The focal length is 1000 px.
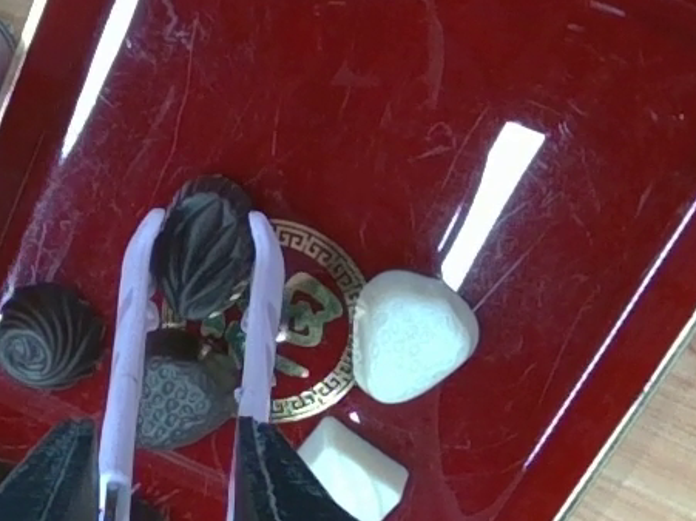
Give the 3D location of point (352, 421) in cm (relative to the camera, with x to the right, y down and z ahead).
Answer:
(0.0, 4.3, 26.6)

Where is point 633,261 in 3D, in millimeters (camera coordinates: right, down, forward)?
(67, 1, 255)

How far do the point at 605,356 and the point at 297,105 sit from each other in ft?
0.32

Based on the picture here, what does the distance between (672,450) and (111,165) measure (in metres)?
0.16

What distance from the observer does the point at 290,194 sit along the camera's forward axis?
0.830 ft

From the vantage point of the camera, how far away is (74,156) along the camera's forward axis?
9.88 inches

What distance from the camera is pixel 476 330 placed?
255mm

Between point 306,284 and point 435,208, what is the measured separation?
0.121 ft

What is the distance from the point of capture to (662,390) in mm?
265

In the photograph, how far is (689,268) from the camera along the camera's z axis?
0.807ft

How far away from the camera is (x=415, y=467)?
26.8 centimetres

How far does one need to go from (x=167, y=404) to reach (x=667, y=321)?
120 millimetres

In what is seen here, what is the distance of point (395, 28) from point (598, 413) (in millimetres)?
104

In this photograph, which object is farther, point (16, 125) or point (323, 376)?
point (323, 376)

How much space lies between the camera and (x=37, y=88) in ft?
0.79

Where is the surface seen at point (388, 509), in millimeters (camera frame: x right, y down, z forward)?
(9, 63, 255)

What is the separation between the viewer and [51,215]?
0.835ft

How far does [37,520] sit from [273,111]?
16.5 centimetres

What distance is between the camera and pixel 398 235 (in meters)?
0.25
